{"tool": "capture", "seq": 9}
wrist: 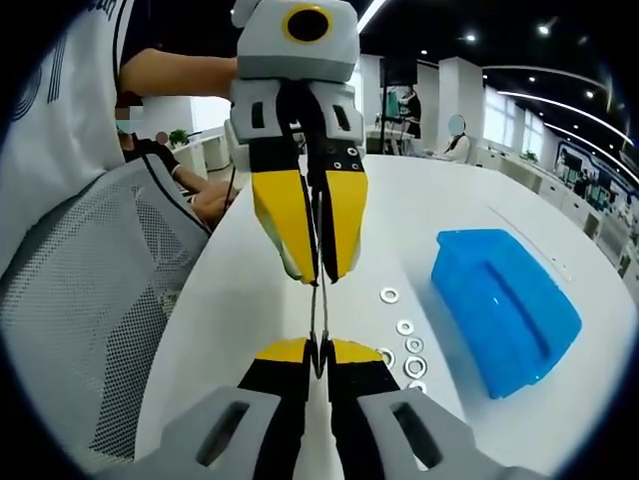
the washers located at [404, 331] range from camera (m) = 0.157
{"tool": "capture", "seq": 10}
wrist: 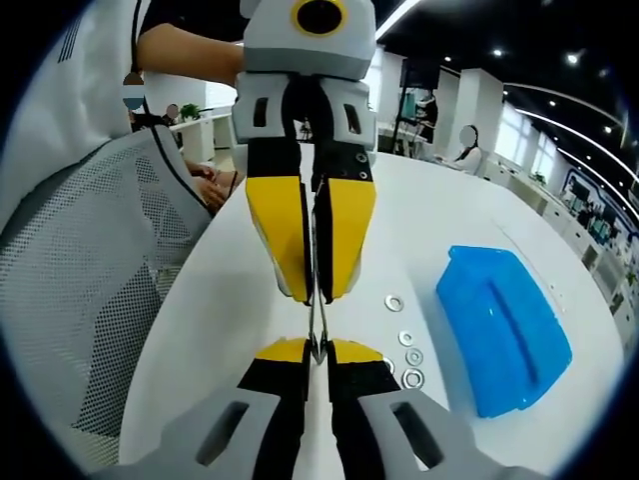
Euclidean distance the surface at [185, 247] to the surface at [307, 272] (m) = 0.230
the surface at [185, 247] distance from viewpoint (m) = 0.231
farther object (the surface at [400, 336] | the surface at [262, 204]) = surface at [400, 336]
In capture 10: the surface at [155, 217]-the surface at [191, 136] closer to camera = surface at [155, 217]
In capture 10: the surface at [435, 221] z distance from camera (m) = 0.327
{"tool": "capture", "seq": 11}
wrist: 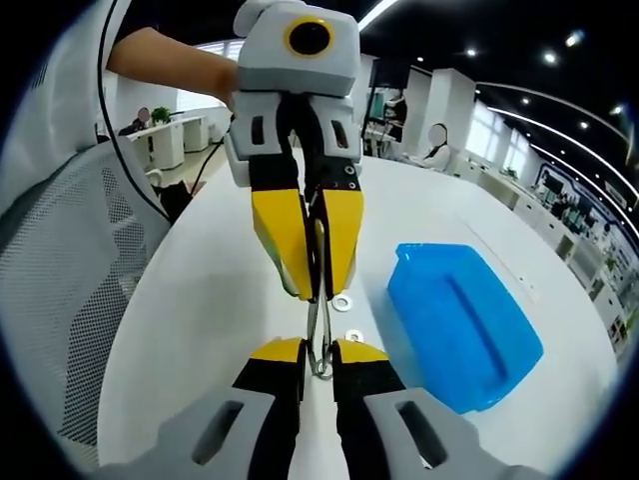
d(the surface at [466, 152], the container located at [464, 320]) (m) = 5.274
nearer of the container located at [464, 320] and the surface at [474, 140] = container located at [464, 320]
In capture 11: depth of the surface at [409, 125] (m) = 3.865
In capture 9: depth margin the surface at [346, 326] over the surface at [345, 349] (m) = 0.071
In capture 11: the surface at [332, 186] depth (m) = 0.095
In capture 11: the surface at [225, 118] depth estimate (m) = 3.480
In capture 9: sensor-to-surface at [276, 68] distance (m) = 0.095
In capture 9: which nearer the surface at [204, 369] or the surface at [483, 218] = surface at [204, 369]
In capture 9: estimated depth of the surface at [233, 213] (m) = 0.345
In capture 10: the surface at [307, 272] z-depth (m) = 0.073
